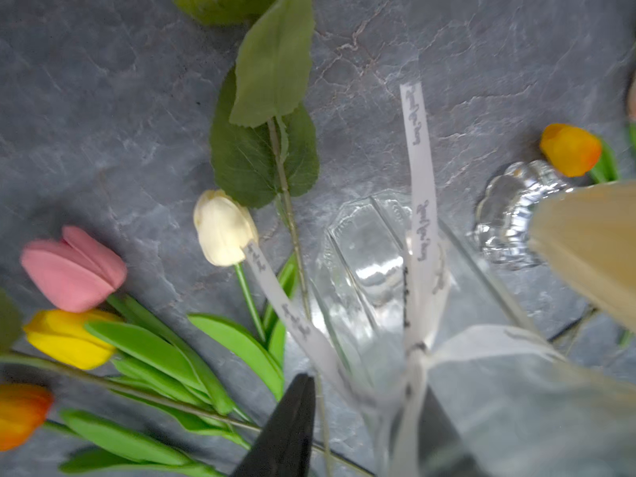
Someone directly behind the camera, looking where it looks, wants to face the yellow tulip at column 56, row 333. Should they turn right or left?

Left

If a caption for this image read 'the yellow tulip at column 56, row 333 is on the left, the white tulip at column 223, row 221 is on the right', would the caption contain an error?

No

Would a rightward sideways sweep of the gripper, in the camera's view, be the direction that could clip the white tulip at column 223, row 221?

No

